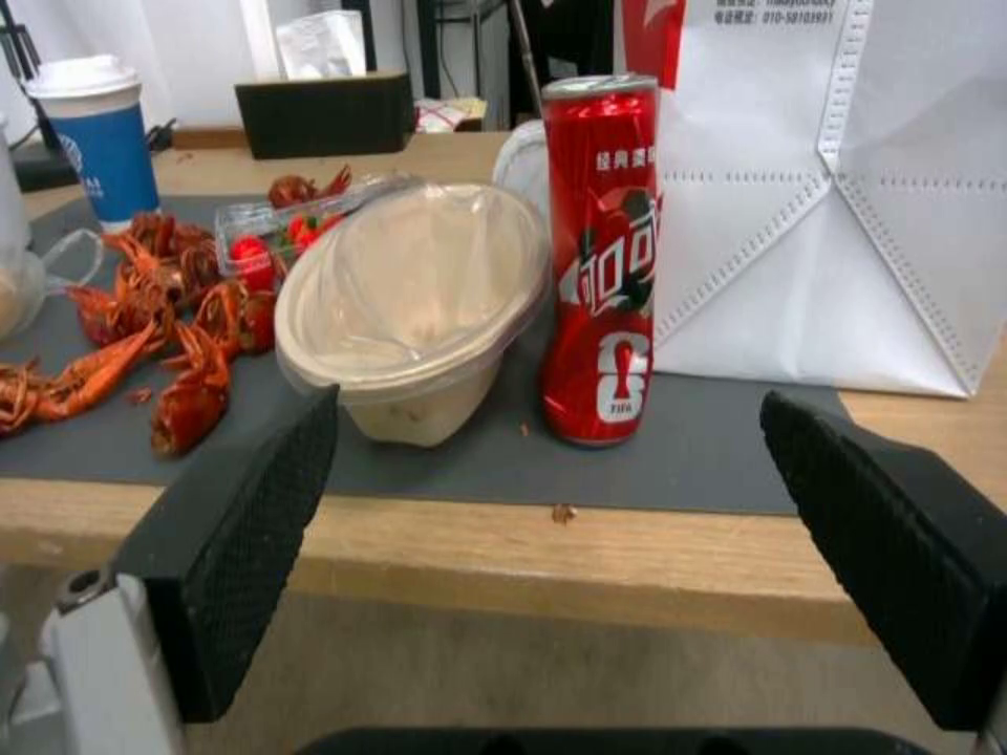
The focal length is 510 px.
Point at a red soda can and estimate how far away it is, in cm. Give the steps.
Pixel: (604, 263)
Endpoints: (554, 260), (655, 260)
Size in the image = 655 − 554 = 101 px
Real size ≈ 4.9 cm
Distance from the camera = focal length × real size / size in the image = 510 × 4.9 / 101 = 24.7 cm
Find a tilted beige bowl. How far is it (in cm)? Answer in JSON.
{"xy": [414, 306], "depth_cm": 33.0}
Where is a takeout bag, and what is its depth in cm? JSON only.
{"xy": [840, 209], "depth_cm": 27.4}
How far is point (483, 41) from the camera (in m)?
1.844
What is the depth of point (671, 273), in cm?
29.9
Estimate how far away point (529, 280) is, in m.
0.279
